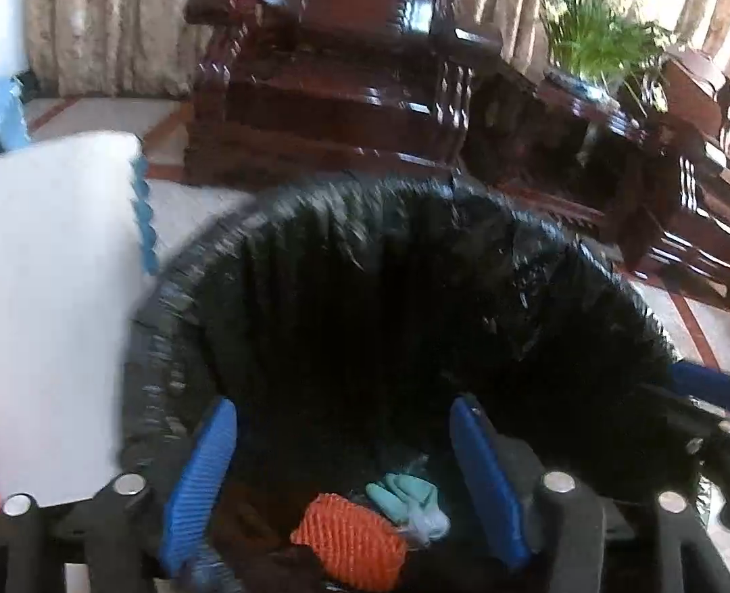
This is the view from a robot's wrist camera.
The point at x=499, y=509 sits 7.5 centimeters from the camera.
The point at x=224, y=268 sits 22.0 centimeters from the camera.
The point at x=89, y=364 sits 17.8 centimeters from the camera.
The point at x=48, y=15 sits 128.4 centimeters from the camera.
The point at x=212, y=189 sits 116.1 centimeters from the camera.
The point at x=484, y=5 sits 136.2 centimeters from the camera.
